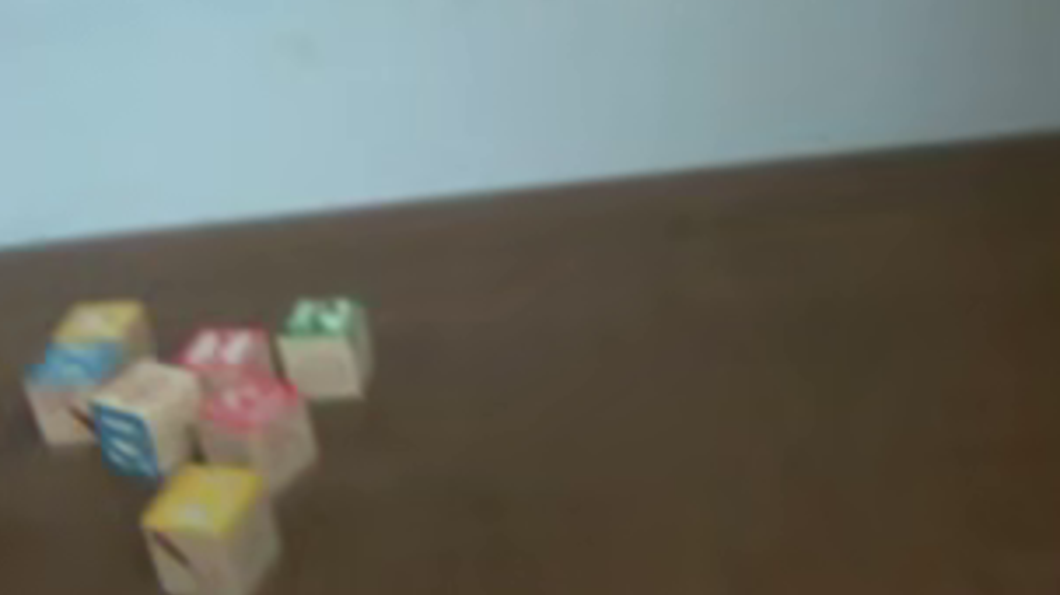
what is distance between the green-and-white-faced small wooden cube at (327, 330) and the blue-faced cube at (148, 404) About 77 mm
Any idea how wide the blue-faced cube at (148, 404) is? About 38 mm
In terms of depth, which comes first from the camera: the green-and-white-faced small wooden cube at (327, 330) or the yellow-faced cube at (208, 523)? The yellow-faced cube
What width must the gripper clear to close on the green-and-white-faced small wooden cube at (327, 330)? About 36 mm
